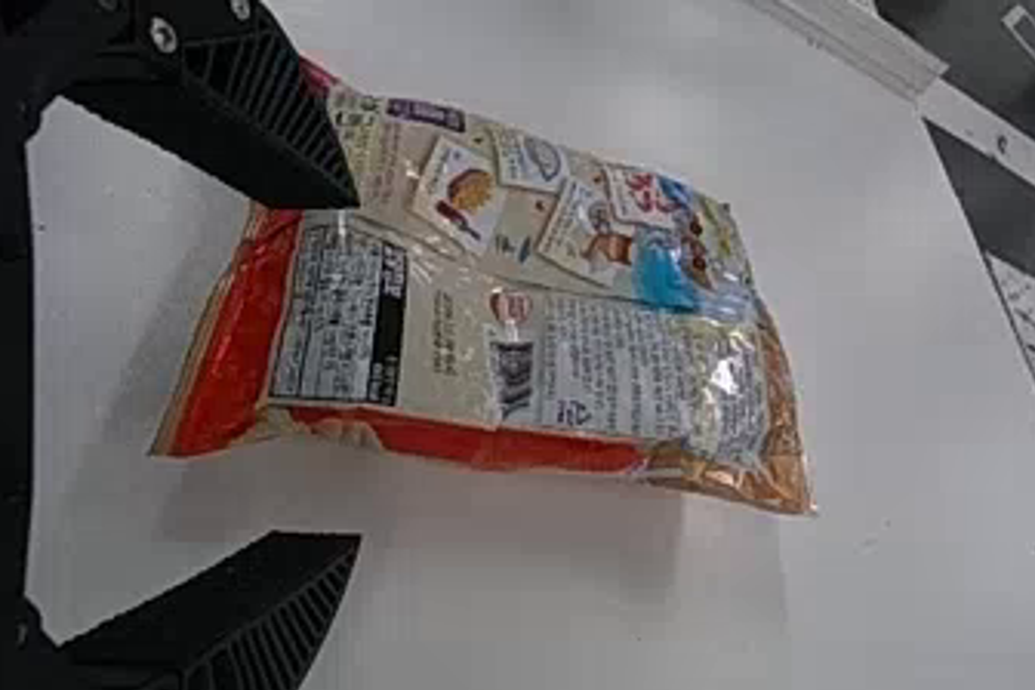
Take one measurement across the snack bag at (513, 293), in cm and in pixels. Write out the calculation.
True span ~ 19.7 cm
Opposite edges: (234, 267), (767, 317)
Apparent span = sqrt((767 - 234)**2 + (317 - 267)**2) = 535 px
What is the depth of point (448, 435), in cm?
20.0
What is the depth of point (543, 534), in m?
0.240
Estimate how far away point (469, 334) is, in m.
0.214
